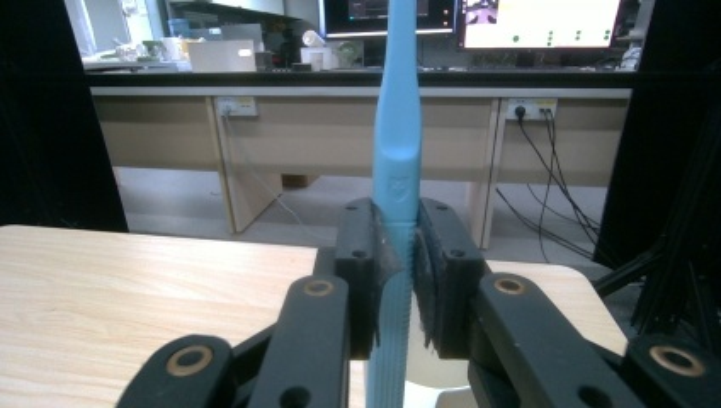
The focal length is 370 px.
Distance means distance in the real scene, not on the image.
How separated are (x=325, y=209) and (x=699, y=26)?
4.991ft

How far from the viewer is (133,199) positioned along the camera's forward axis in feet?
6.765

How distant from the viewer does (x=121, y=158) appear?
162.1cm

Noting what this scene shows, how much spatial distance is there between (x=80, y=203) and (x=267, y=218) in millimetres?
781

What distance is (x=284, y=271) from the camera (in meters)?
0.402

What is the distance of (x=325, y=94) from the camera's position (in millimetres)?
1245

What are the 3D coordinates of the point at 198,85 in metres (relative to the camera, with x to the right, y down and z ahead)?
(-0.501, -0.365, 1.141)

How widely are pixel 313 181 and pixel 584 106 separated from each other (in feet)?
4.906

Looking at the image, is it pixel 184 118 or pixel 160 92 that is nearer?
pixel 160 92

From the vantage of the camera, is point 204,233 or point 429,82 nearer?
point 429,82

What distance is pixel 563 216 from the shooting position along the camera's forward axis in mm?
1618

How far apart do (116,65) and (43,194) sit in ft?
2.055

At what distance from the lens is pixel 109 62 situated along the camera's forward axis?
1571mm

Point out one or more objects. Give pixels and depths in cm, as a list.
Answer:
- long bench (281, 128): 143.7 cm

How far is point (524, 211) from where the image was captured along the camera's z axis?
1.767 m

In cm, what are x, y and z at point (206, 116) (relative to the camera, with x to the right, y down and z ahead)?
(-61.2, -34.9, 147.3)

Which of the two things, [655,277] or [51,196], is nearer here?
[655,277]

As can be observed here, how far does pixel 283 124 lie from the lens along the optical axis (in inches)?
56.35
